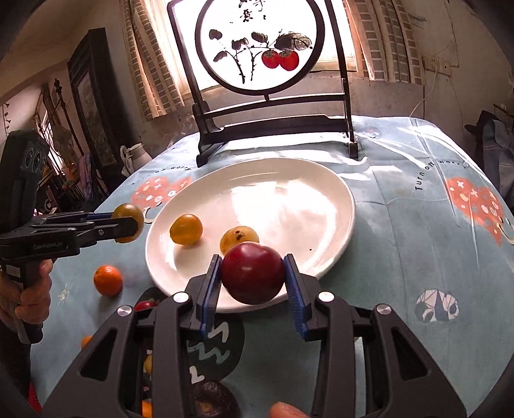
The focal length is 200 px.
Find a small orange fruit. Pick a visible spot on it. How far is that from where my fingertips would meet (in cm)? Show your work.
Where the fingertips would meet: pixel (256, 264), depth ≈ 12.9 cm
Small orange fruit: pixel (186, 229), depth ≈ 21.9 cm
Ahead = object depth - fingertip depth = 21.9 - 12.9 = 9.0 cm
Right of the fingertips ≈ -8.0 cm
Down from the fingertips ≈ -1.4 cm
Total distance = √(ahead² + right² + down²) = √(9.0² + (-8.0)² + (-1.4)²) = 12.1 cm
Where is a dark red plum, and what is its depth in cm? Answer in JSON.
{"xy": [252, 273], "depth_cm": 9.8}
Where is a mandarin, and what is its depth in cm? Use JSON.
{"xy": [108, 279], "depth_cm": 19.5}
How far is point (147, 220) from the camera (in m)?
0.316
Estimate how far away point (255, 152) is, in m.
0.414
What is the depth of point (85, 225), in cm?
11.3
